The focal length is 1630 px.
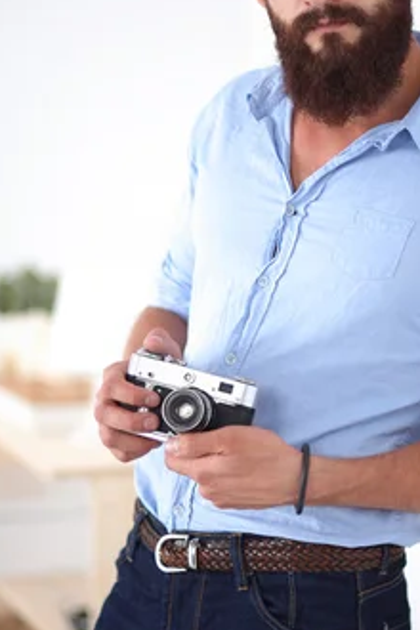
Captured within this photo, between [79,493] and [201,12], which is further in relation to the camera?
[201,12]

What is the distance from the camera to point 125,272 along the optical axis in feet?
9.06

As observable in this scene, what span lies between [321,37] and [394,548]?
0.50m

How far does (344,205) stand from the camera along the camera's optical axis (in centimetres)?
159

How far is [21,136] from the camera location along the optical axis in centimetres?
488

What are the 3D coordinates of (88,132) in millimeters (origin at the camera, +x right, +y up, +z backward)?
(-363, 546, -4886)

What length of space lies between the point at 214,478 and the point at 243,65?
238 centimetres

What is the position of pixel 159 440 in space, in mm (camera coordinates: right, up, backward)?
(-51, -126, -1649)

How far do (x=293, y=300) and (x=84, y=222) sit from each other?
3.32 metres

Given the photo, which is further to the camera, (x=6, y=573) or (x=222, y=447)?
(x=6, y=573)

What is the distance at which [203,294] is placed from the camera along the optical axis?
5.60 feet

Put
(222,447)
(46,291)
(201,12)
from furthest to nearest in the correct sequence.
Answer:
(201,12) > (46,291) > (222,447)

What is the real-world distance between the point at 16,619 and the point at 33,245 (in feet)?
5.06

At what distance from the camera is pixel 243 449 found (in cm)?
146

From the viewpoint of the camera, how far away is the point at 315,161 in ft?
5.50

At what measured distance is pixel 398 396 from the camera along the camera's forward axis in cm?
157

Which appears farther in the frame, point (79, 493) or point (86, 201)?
point (86, 201)

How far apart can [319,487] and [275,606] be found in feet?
0.43

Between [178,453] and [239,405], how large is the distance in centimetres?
7

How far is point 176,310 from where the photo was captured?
193 centimetres

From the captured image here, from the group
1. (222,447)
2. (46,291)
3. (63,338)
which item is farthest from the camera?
(46,291)

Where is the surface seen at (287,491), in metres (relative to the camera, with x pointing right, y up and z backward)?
(0.07, -0.16, -1.48)

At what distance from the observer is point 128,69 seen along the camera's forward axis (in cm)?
484
